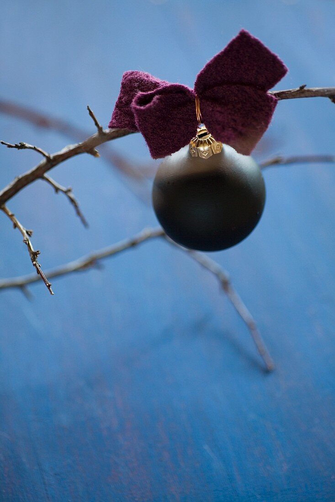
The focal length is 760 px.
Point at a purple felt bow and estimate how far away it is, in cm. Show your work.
Pixel: (215, 94)
Edge pixels: (109, 126), (285, 73)
Size in pixels = √((285 - 109)² + (126 - 73)²) = 184 px
Physical size ≈ 9.2 cm
Distance from the camera = focal length × physical size / size in pixels = 760 × 9.2 / 184 = 38.0 cm
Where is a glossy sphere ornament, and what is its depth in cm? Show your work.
Pixel: (209, 199)
Edge pixels: (152, 201), (264, 196)
Size in pixels = √((264 - 152)² + (201 - 196)²) = 112 px
Physical size ≈ 6.2 cm
Distance from the camera = focal length × physical size / size in pixels = 760 × 6.2 / 112 = 42.1 cm
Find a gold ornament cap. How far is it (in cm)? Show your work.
Pixel: (204, 144)
Edge pixels: (193, 137), (219, 152)
Size in pixels = √((219 - 193)² + (152 - 137)²) = 30 px
Physical size ≈ 1.7 cm
Distance from the camera = focal length × physical size / size in pixels = 760 × 1.7 / 30 = 43.1 cm
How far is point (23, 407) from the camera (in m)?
0.590
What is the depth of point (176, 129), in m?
0.394
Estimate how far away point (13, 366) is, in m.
0.623
